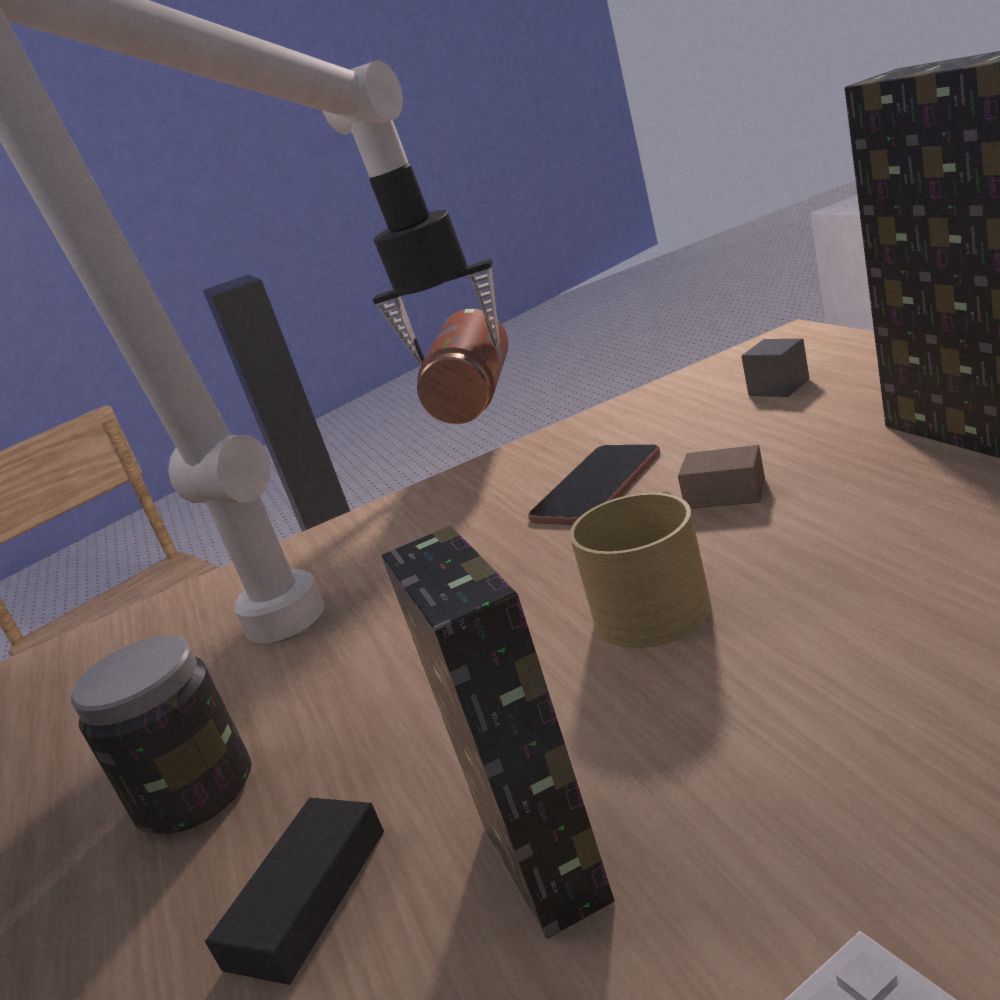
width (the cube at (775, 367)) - 6 cm
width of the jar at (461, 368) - 8 cm
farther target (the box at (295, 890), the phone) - the phone
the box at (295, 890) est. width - 5 cm
